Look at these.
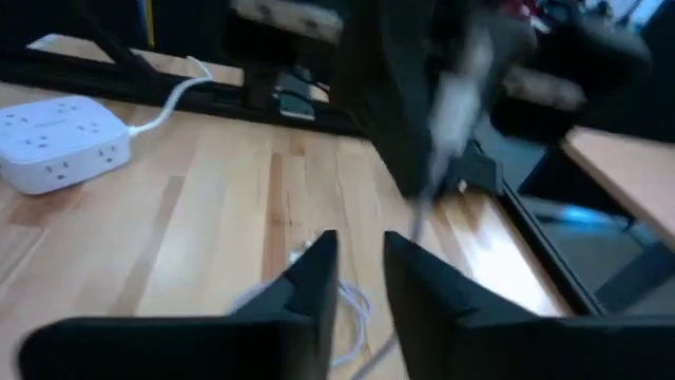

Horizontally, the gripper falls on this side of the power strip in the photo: right
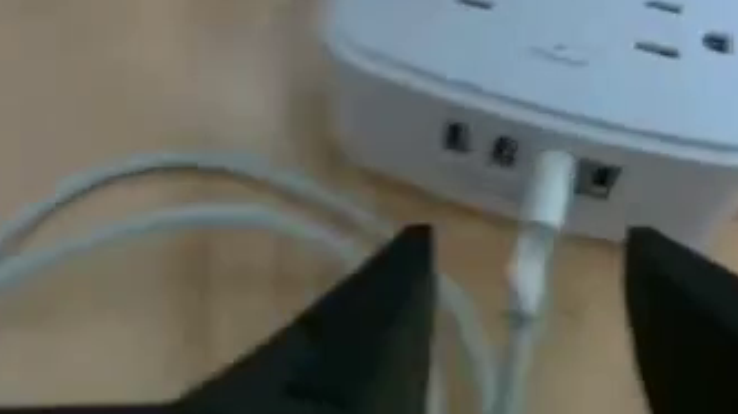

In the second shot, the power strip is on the right.
